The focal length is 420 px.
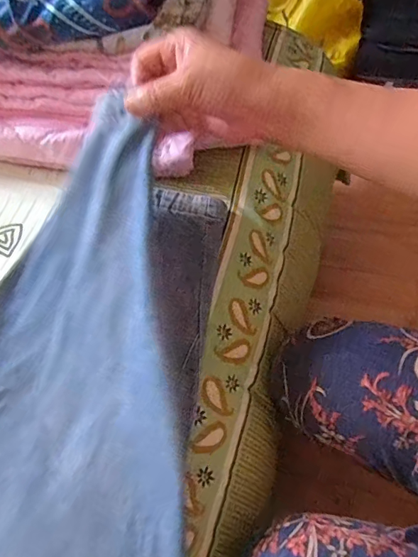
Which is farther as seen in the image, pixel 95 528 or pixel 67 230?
pixel 67 230

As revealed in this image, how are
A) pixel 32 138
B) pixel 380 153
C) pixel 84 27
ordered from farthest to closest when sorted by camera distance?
pixel 32 138, pixel 84 27, pixel 380 153

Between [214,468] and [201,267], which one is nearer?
[214,468]

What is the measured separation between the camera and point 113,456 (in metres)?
0.36

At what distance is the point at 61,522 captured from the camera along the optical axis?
35.3 cm

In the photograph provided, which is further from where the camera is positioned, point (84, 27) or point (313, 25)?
point (313, 25)

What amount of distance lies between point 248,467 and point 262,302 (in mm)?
187

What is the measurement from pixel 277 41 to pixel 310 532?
0.68m

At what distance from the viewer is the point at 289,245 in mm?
557

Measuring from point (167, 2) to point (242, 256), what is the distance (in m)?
0.29

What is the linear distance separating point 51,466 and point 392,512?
664 mm

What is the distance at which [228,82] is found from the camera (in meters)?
0.33

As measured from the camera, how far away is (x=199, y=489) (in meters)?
0.39

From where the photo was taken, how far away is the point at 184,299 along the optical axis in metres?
0.46

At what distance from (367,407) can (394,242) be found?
0.74 metres

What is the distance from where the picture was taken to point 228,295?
48.2 centimetres

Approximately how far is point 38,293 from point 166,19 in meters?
0.32

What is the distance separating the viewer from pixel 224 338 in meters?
0.46

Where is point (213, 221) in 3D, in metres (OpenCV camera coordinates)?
(0.008, -0.065, 0.503)

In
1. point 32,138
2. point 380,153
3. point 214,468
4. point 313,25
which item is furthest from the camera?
point 313,25

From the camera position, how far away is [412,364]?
0.37m

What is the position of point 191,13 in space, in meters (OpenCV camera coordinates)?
(-0.016, -0.293, 0.499)

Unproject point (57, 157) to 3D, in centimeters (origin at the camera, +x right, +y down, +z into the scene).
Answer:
(-18.6, -14.7, 55.3)
